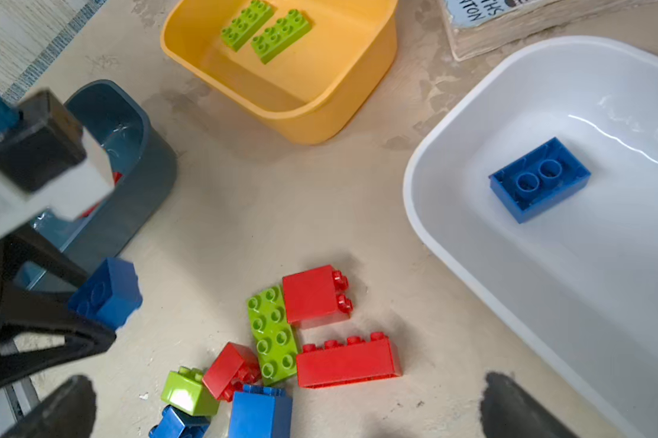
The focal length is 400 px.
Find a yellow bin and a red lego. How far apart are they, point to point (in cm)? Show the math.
Yellow bin: pixel (269, 87), depth: about 43.9 cm
Red lego: pixel (352, 362), depth: about 26.1 cm
Difference across the image: about 21.6 cm
Depth difference = 43.9 - 26.1 = 17.8 cm
Distance = sqrt(difference across the image^2 + depth difference^2) = sqrt(21.6^2 + 17.8^2) = 28.0 cm
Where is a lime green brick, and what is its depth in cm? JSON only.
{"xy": [277, 347], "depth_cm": 30.4}
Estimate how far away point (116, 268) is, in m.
0.254
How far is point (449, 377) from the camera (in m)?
0.263
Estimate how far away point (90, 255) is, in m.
0.385
